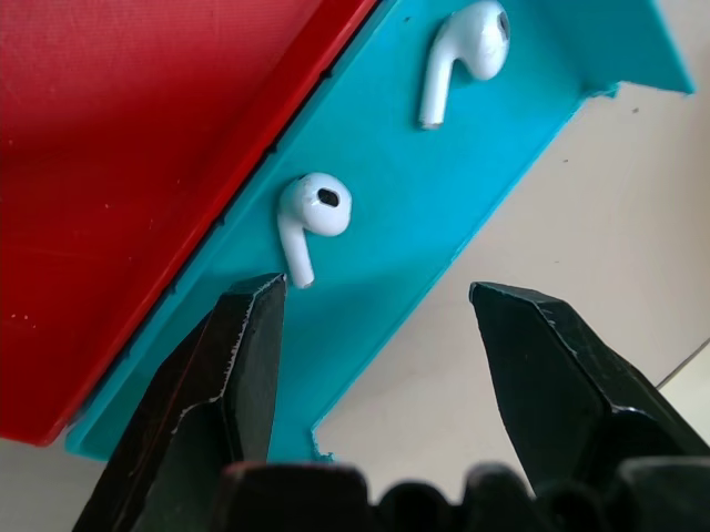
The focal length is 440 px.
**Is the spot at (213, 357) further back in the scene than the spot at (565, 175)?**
No.

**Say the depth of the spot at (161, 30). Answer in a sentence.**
The z-distance from the camera to the spot at (161, 30) is 0.087 m.

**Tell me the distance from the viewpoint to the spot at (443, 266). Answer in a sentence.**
From where the picture was taken, the spot at (443, 266) is about 0.134 m away.

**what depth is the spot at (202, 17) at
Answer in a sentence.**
The picture puts the spot at (202, 17) at a depth of 0.088 m.

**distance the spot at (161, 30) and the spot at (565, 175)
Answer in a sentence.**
A straight line from the spot at (161, 30) to the spot at (565, 175) would be 0.118 m long.

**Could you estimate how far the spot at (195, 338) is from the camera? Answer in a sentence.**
The z-distance from the camera to the spot at (195, 338) is 0.071 m.

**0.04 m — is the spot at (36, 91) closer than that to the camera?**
No.

